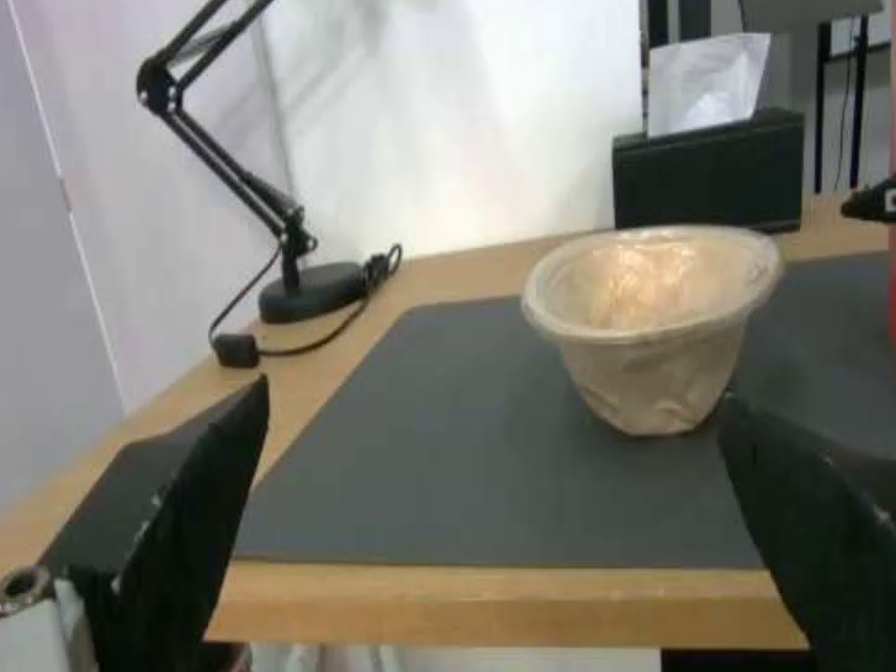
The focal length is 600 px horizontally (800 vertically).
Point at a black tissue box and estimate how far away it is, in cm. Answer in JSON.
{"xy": [735, 173], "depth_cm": 65.0}
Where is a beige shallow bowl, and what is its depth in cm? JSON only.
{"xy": [652, 352], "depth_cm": 29.9}
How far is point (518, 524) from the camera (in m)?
0.33
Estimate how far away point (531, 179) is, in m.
0.86
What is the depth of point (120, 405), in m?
1.10
